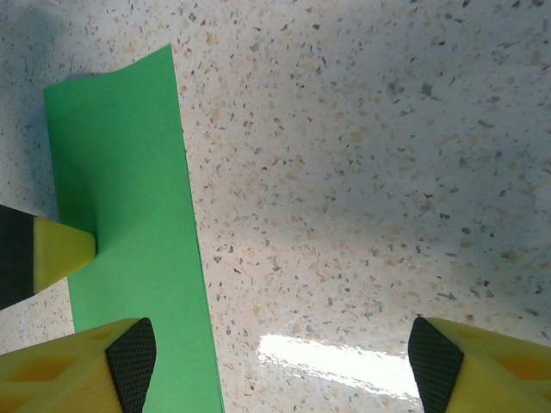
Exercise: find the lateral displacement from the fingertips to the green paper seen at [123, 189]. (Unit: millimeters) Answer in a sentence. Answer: The TCP must translate sideways to align with the green paper seen at [123, 189], by 88 millimeters to the left.
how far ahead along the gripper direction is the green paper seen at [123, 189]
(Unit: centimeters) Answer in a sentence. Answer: Ignoring sideways offset, the green paper seen at [123, 189] is ahead of the fingertips along the gripper's axis by 10.6 centimeters.
